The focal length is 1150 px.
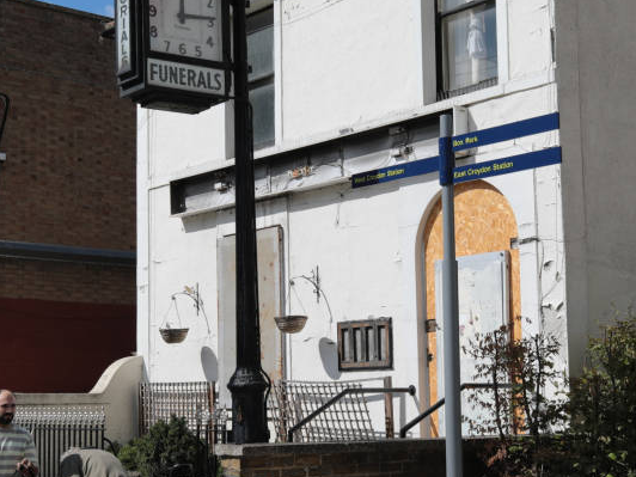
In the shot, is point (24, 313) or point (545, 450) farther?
point (24, 313)

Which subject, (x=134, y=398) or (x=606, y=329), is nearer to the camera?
(x=606, y=329)

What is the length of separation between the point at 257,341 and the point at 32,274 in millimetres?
14821

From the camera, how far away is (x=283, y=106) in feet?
48.8

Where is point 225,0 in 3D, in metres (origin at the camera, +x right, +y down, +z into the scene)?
(-0.83, -2.12, 10.26)

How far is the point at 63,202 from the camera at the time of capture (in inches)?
931

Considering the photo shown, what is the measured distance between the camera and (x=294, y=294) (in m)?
14.4

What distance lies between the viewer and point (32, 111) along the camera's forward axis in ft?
77.2

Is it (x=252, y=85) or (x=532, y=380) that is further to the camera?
(x=252, y=85)

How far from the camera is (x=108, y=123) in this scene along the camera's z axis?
24.5 m

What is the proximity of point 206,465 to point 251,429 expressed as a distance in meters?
5.21

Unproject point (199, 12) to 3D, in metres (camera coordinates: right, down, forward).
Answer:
(-1.06, -2.02, 10.31)

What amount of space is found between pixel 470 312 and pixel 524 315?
743mm

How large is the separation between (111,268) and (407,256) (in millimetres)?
12355

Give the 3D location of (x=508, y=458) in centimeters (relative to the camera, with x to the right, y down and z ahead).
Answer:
(154, 178, 924)

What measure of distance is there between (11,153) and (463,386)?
1449 centimetres

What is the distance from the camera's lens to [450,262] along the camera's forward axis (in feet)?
24.9

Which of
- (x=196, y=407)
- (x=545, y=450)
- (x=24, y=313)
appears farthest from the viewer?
(x=24, y=313)

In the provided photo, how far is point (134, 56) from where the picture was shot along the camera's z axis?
10.2 m

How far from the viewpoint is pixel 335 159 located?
1394cm

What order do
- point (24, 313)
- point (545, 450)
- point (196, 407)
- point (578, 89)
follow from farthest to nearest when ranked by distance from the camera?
point (24, 313) > point (196, 407) > point (578, 89) > point (545, 450)

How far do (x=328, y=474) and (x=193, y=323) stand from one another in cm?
769

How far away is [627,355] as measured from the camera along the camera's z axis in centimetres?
957
